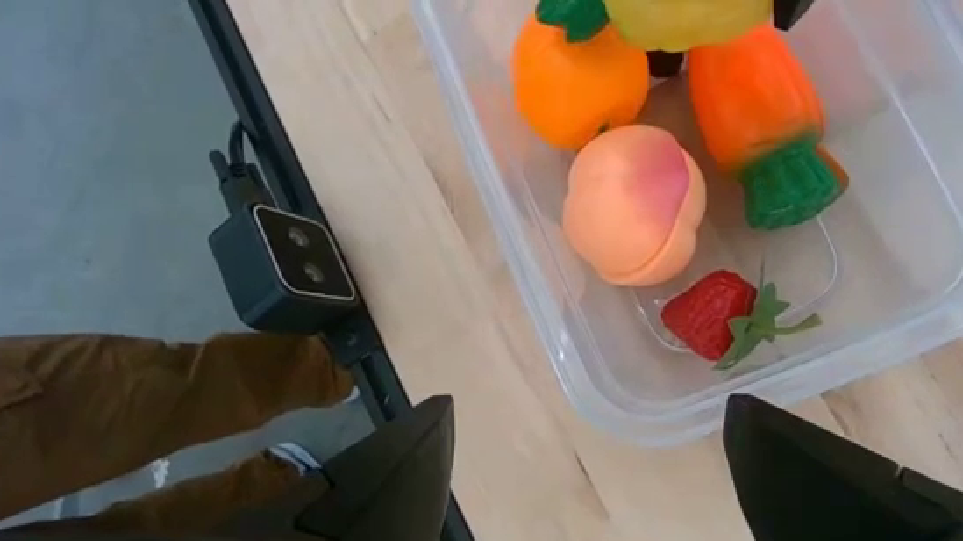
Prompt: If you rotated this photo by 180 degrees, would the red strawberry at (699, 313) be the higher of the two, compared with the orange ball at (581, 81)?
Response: Yes.

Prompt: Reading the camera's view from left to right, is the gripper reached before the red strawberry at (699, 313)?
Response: Yes.

